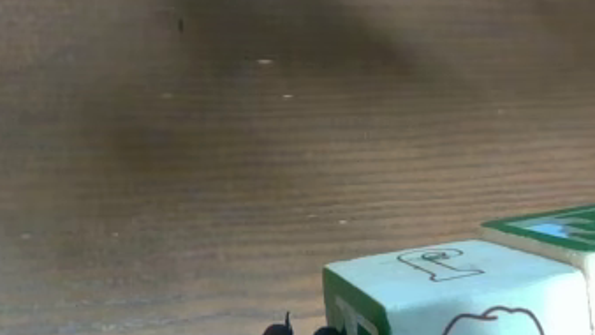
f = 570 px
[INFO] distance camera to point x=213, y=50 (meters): 0.237
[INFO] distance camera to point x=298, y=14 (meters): 0.250
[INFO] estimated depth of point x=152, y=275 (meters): 0.215
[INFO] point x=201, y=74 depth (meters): 0.233
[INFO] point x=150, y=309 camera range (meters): 0.213
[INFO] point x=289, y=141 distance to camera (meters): 0.239
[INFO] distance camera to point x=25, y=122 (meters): 0.212
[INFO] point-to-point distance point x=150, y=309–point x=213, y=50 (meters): 0.105
